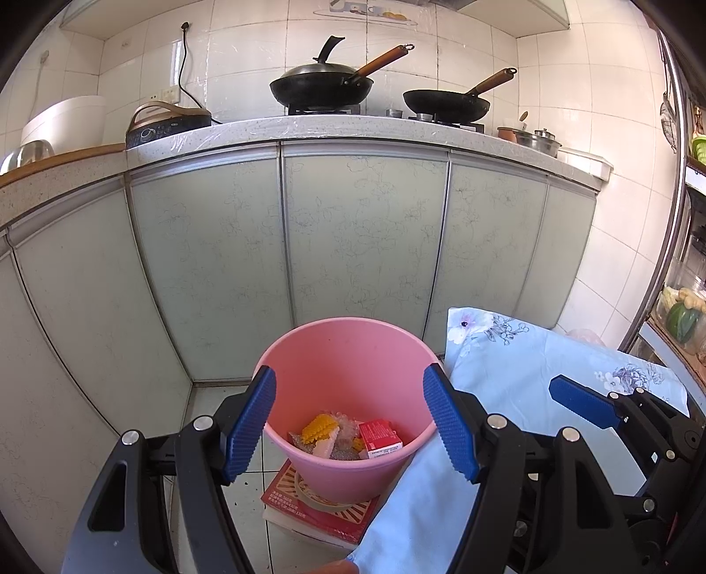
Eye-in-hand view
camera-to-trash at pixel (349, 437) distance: 37.5cm
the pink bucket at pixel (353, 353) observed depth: 40.6cm
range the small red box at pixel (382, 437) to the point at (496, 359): 18.3cm
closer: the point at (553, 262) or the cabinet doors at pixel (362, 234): the cabinet doors at pixel (362, 234)
